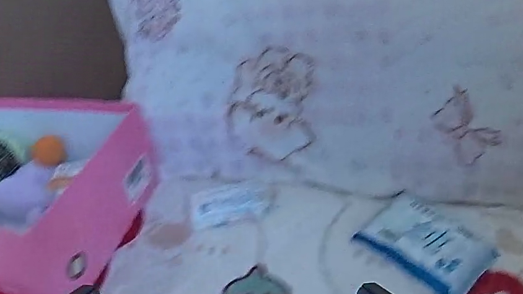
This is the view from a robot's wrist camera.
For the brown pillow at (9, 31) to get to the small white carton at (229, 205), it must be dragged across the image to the right.
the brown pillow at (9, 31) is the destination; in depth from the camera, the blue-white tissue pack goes farther
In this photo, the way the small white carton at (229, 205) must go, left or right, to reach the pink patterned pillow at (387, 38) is right.
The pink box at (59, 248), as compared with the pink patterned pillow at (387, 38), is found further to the left in the image.
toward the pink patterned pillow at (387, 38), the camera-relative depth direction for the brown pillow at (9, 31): closer
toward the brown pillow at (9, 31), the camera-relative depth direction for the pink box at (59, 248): farther
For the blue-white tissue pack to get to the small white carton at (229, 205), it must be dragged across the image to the left.
